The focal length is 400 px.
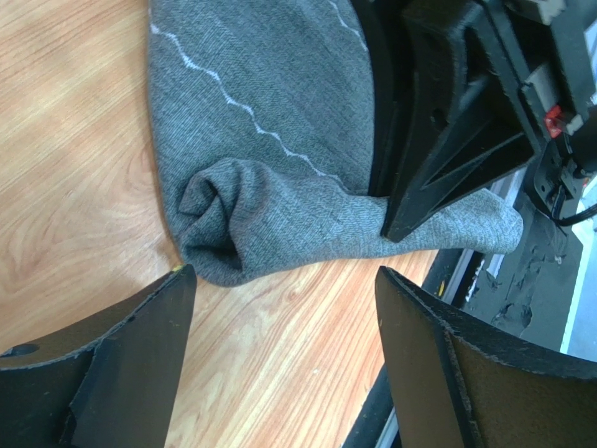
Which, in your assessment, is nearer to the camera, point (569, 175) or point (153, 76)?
point (153, 76)

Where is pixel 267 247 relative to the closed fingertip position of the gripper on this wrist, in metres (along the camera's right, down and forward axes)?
(-0.008, -0.010, 0.020)

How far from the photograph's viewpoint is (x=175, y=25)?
19.3cm

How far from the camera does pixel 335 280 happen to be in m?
0.229

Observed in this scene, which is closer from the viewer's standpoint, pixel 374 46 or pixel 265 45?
pixel 374 46

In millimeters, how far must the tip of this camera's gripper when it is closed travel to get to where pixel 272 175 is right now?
55

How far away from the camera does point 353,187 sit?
240 millimetres

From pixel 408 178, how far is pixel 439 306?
85 millimetres

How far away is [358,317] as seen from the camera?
23.4 centimetres

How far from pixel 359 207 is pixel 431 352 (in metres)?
0.111

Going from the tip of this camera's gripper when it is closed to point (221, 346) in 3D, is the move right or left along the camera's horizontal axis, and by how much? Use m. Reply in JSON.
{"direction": "left", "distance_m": 0.031}

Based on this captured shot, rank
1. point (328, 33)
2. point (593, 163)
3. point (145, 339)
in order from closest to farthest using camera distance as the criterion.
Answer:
point (145, 339), point (328, 33), point (593, 163)

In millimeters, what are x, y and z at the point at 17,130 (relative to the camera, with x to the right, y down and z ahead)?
(-111, -37, 155)

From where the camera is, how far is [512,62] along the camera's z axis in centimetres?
13.6

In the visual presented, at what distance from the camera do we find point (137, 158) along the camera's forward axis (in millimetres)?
179

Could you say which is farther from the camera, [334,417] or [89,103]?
[334,417]

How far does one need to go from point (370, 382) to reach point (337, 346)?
32 millimetres

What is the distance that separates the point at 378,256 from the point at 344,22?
15.8 cm

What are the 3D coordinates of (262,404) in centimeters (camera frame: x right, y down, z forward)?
(-1.7, 8.6, 19.1)

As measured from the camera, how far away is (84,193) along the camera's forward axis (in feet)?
0.539

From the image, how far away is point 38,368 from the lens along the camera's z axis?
0.057m

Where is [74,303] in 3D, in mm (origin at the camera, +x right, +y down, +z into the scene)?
(-88, 31, 155)

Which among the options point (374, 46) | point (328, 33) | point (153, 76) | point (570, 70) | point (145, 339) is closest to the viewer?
point (145, 339)

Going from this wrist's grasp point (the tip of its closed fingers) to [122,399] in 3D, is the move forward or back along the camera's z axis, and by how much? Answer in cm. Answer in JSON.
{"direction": "back", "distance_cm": 6.6}

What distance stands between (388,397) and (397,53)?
197 millimetres

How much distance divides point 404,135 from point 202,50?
0.352ft

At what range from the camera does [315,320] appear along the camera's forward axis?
21.7 cm
